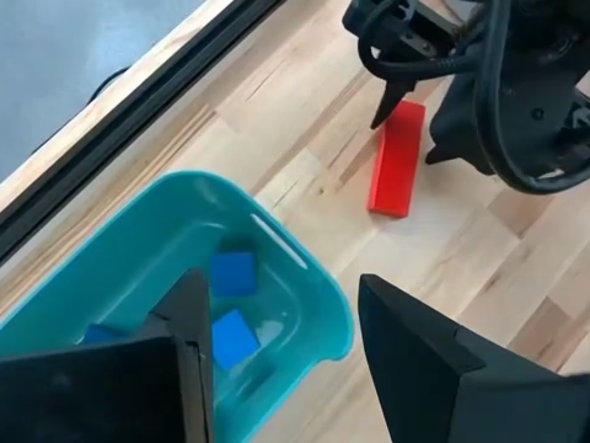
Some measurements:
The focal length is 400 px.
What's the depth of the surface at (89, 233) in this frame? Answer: around 29.0 centimeters
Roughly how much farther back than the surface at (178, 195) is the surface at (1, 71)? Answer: around 90.6 centimeters
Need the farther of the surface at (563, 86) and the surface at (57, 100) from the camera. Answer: the surface at (57, 100)
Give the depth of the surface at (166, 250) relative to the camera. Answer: around 28.8 centimeters
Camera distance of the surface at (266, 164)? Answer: around 31.2 centimeters
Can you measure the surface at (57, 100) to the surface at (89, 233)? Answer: around 109.5 centimeters
